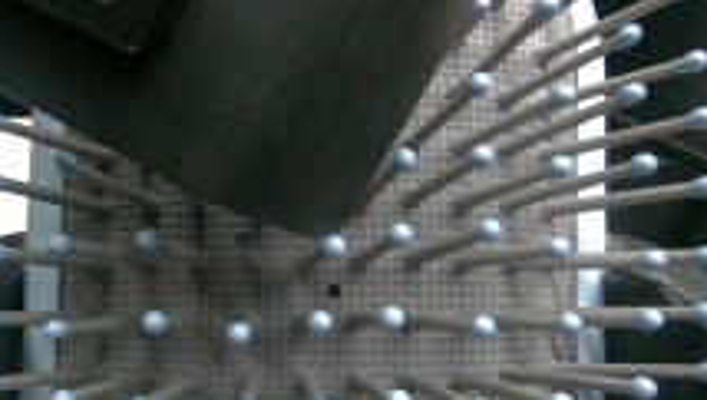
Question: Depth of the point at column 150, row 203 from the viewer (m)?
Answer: 0.076 meters

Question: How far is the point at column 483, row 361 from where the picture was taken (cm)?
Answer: 8.8 centimeters

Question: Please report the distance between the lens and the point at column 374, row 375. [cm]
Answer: 8.4 centimeters

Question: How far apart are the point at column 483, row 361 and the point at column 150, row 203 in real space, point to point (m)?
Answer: 0.044 meters

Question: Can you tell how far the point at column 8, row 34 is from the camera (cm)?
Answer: 4.6 centimeters

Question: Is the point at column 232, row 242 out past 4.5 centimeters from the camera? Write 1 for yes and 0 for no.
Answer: 1

